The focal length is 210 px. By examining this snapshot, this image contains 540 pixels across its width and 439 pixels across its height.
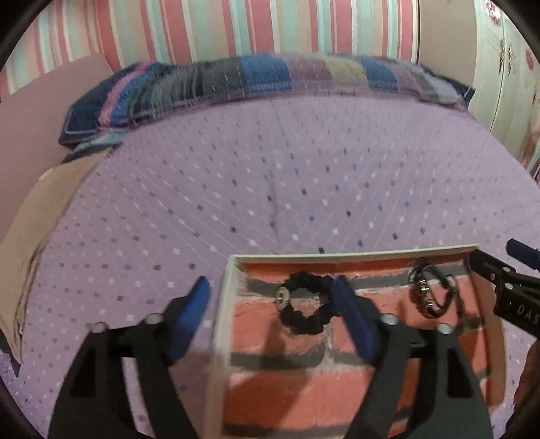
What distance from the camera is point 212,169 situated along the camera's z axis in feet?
1.25

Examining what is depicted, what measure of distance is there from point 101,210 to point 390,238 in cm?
53.0

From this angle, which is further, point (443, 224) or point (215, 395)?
point (443, 224)

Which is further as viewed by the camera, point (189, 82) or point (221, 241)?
point (189, 82)

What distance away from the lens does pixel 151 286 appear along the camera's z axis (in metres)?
0.23

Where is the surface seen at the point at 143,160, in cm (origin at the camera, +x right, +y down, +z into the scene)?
(-32.4, -15.7, 44.6)

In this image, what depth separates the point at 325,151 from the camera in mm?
383

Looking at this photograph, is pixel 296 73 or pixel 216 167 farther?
pixel 296 73

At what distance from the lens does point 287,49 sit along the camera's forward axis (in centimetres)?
99.6

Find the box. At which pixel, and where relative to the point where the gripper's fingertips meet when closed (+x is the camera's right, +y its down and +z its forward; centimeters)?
(223, 304), offset (-4.4, 4.2, 4.9)

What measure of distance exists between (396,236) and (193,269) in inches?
10.59

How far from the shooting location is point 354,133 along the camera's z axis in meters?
0.43

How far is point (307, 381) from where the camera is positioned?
149 mm

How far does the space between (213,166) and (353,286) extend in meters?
0.33

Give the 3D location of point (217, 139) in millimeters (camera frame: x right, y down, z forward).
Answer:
(-127, -198, 466)

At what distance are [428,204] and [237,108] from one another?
60.6 centimetres

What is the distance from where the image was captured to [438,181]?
0.31 m

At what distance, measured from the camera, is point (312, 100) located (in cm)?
61.0
